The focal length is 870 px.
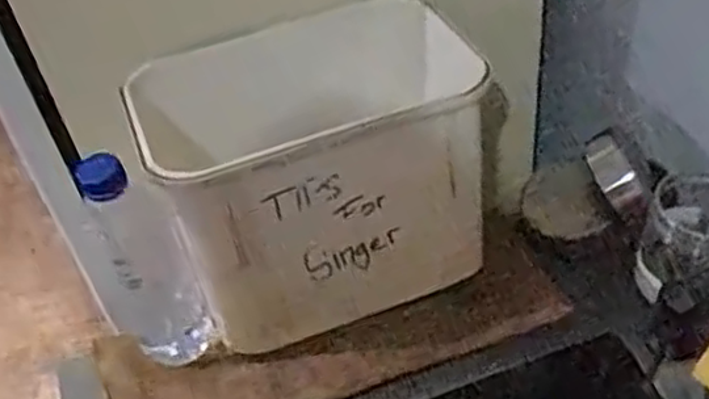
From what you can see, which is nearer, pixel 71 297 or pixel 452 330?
pixel 452 330

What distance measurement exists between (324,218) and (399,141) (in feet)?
0.285

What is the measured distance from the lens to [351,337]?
75.0 cm

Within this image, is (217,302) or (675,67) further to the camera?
(675,67)

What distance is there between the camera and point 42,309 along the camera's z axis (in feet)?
6.512

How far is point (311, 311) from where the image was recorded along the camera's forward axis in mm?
756

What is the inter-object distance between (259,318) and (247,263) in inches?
2.40

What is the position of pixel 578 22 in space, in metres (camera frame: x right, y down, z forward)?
(0.231, -0.181, 0.902)

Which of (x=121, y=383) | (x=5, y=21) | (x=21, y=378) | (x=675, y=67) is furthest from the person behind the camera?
(x=21, y=378)

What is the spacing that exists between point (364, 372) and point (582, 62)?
438mm

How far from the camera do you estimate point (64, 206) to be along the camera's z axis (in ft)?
2.631

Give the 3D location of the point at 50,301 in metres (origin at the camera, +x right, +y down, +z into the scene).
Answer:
(-0.685, 0.230, 1.970)

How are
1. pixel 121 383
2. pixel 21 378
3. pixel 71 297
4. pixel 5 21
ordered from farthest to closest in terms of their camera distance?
1. pixel 71 297
2. pixel 21 378
3. pixel 121 383
4. pixel 5 21

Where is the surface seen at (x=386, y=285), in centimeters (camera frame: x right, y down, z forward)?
(2.8, 7.5, 75.1)

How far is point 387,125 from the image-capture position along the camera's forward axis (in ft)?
2.143

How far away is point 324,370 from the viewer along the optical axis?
73.5cm

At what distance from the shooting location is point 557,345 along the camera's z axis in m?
0.748

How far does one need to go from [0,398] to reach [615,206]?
1.391 metres

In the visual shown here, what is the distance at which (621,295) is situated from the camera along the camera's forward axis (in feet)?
2.462

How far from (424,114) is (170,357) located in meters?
0.307

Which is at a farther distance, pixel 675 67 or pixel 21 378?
pixel 21 378

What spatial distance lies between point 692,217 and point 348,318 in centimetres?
30.5

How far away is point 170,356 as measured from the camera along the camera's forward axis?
2.463ft
